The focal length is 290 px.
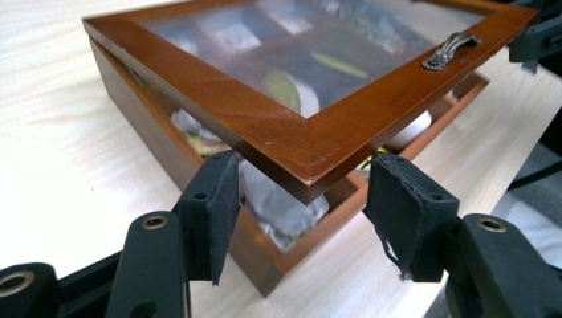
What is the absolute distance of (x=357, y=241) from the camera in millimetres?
193

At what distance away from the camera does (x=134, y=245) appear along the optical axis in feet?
0.200

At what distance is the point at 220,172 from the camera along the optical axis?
0.278 ft

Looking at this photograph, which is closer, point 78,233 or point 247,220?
point 247,220

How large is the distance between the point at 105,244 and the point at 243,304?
8.4 cm

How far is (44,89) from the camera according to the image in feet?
0.706

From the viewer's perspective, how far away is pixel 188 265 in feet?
0.245

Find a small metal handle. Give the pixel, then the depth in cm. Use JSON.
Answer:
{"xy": [451, 51], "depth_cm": 16.2}

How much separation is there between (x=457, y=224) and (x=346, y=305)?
11.8 cm

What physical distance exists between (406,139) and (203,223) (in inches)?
7.49

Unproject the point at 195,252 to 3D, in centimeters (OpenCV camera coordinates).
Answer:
(-2.2, 2.4, 7.4)

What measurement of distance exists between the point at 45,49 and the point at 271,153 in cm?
26.1

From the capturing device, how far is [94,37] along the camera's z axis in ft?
0.613

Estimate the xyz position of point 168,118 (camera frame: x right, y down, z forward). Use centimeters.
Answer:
(-6.2, -2.3, 16.0)

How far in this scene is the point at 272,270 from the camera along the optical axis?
5.11 inches

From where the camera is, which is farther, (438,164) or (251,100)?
(438,164)

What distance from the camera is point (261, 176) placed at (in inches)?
6.43

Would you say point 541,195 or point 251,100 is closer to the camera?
point 251,100
